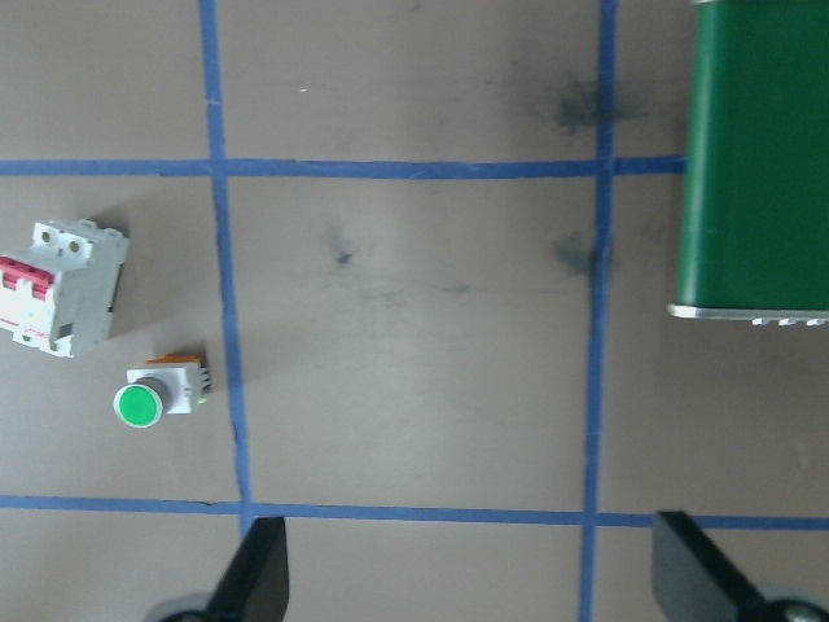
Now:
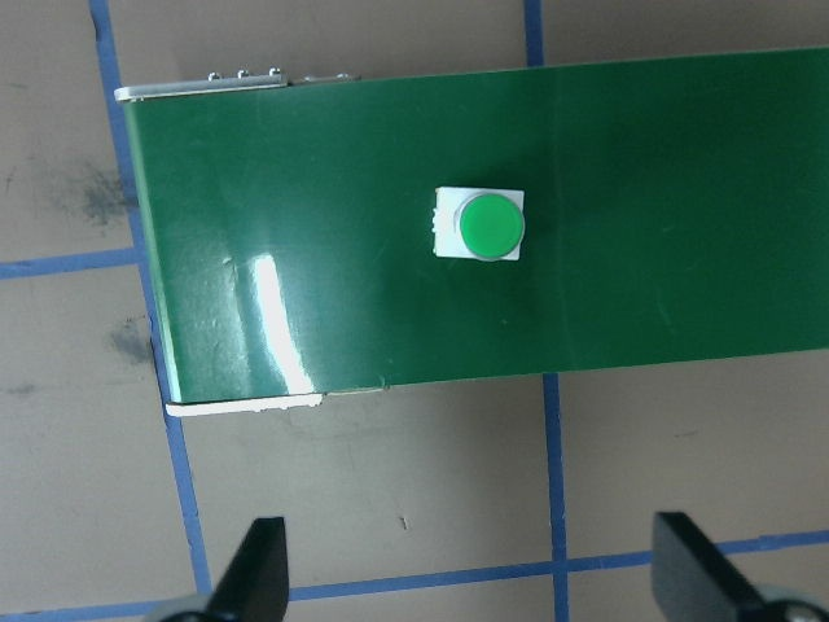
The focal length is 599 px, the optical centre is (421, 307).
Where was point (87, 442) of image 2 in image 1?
[508, 347]
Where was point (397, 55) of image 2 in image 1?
out of view
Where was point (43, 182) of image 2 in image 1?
[521, 87]
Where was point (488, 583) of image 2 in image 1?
out of view
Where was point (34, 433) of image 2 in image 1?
[459, 334]
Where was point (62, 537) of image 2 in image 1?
[464, 438]
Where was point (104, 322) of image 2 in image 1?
[551, 230]
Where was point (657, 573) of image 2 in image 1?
on the gripper
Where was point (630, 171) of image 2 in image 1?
out of view
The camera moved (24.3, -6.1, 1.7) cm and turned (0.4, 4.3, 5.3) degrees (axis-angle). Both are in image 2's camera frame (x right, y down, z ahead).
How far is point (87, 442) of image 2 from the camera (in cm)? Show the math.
Match in image 1: (508, 347)
Lens distortion: small
With the camera's turn undone = (508, 347) rotated by (-0.4, -4.3, -5.3) degrees = (466, 345)
Parallax in x = 466 - 87 = 379 px
Pixels from centre = 466 - 421 = 45 px
Depth = (focal length · move right - pixels from centre · move ahead) / parallax = (599 · 24.3 - 45 · 1.7) / 379 = (14555.7 - 76.5) / 379 = 14479.2 / 379 = 38.2 cm
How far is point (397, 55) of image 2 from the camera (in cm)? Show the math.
Match in image 1: out of view, so can't triangulate
Depth by eye ≈ 34.3 cm
